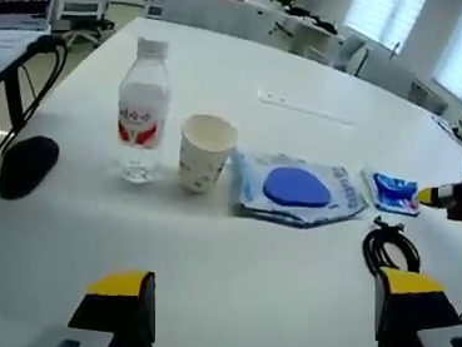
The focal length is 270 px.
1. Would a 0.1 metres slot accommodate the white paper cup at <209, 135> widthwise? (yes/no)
Yes
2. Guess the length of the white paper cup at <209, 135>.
Approximately 0.093 metres
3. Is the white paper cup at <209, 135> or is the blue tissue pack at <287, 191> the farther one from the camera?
The blue tissue pack
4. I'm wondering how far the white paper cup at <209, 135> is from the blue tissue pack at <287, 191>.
Approximately 0.141 metres
